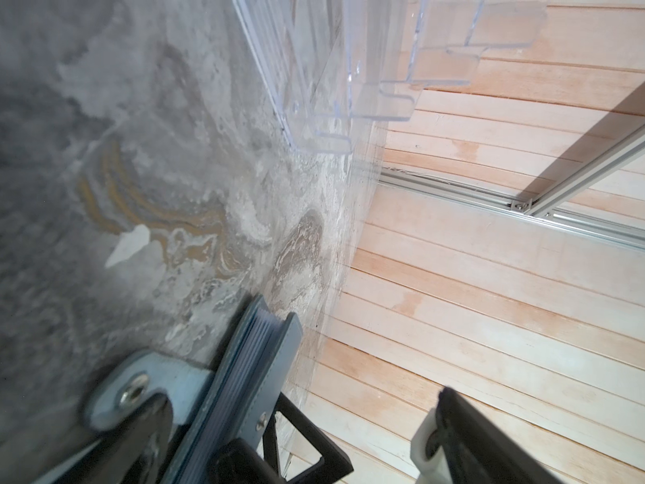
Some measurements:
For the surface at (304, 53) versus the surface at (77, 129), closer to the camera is the surface at (77, 129).
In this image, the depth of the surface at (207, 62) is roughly seven centimetres.
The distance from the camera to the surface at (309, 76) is fourteen centimetres.
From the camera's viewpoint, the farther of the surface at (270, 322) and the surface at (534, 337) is the surface at (534, 337).
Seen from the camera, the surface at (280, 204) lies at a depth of fifteen centimetres.
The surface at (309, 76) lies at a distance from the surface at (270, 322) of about twelve centimetres.
